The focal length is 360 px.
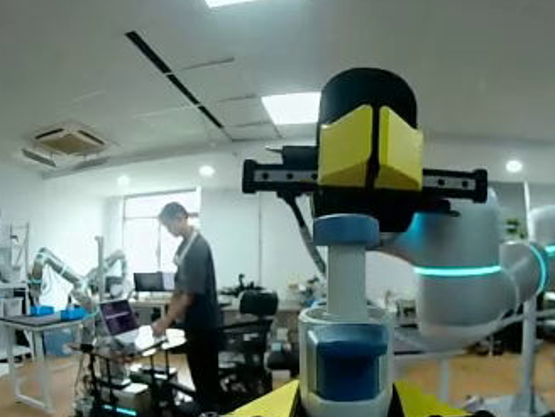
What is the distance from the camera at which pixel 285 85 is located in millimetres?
2841

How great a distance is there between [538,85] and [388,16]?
152.1 centimetres

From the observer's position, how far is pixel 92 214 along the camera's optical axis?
5.637 metres

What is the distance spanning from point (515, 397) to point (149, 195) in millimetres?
6012

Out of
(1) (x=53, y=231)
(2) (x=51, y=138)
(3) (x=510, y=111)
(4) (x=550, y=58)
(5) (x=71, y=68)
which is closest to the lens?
(4) (x=550, y=58)

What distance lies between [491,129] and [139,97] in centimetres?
352.0

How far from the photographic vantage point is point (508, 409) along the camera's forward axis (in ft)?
6.079

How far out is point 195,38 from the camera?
2157 mm

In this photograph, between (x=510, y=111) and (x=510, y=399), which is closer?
(x=510, y=399)

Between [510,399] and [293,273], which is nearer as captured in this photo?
[510,399]

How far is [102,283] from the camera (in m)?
2.763

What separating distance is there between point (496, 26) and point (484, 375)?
3301 mm

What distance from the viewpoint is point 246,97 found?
3058 mm

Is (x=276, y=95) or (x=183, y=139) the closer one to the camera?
(x=276, y=95)

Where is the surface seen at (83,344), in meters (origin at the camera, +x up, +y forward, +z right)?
(-0.713, 1.720, -1.132)

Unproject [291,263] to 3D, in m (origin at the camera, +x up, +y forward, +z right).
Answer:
(-0.806, 5.240, 0.207)

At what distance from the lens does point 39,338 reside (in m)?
2.335

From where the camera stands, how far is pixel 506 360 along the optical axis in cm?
339.2

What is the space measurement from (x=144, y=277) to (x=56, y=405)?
3.207 metres

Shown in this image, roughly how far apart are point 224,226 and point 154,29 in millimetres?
3820

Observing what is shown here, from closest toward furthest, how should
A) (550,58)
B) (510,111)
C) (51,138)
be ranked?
1. (550,58)
2. (510,111)
3. (51,138)

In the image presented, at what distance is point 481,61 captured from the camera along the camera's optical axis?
7.115ft

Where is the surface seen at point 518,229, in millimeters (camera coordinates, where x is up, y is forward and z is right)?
(-110, 2049, 1626)
